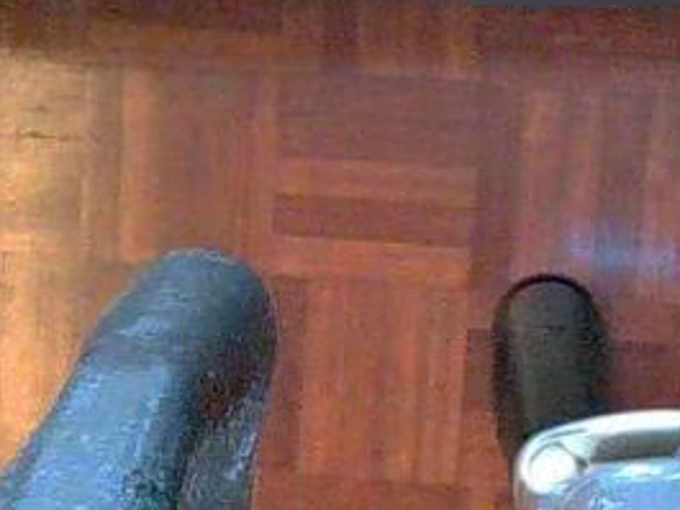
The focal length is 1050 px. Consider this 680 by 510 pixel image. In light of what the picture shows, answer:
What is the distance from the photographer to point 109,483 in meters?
0.064

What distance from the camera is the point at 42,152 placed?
2.264 ft

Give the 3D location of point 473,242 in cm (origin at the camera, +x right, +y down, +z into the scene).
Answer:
(8.6, -0.8, 65.2)

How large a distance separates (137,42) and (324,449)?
0.292 m

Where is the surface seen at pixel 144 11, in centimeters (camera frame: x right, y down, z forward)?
(-12.4, -15.6, 67.2)

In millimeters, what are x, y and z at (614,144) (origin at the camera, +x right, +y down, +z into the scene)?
(175, -70, 639)

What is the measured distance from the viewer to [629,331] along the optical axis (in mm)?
646

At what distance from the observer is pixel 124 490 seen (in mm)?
63

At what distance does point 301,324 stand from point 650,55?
283 mm

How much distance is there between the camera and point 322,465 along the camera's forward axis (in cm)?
68.4

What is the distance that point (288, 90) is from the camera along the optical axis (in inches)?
26.12

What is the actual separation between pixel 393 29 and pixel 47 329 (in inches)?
11.86

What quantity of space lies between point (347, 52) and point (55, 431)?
0.602m

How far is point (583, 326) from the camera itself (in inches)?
24.08

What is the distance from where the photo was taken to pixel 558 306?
0.620 metres

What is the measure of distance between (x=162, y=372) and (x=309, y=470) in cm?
62.7

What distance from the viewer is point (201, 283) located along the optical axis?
9.2 cm

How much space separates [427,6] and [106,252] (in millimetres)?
263
